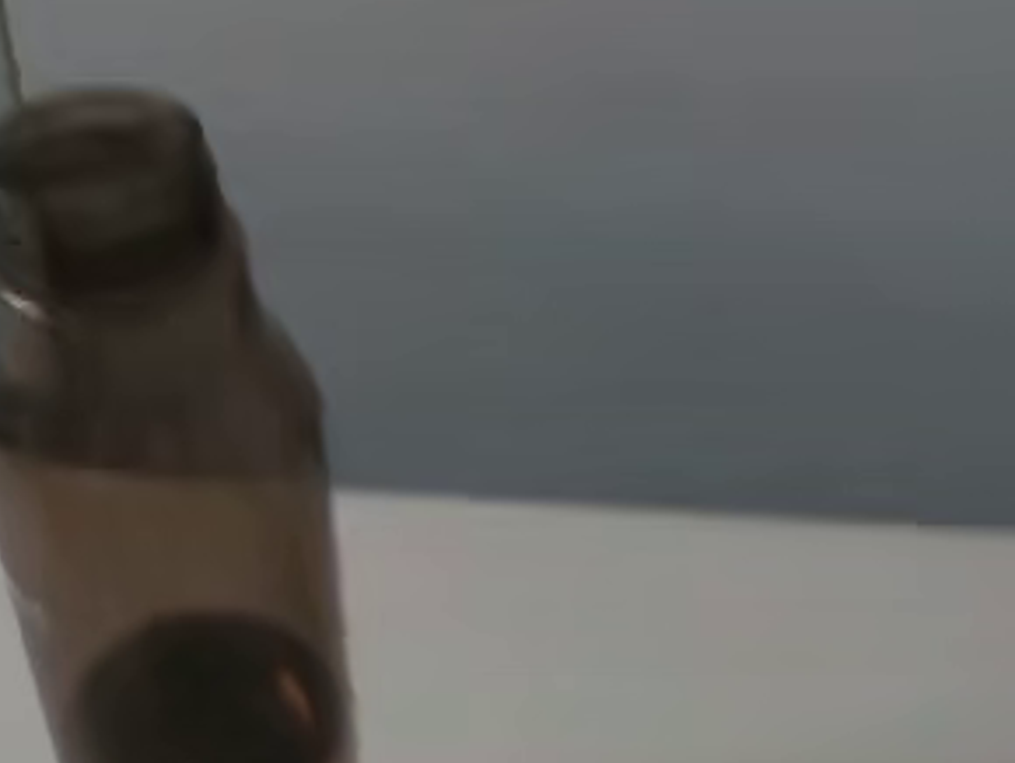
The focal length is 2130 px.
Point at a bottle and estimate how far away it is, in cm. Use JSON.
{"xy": [145, 421], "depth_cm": 36.5}
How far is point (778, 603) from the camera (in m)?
0.565
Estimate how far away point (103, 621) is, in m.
0.386
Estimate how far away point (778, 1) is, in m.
0.618
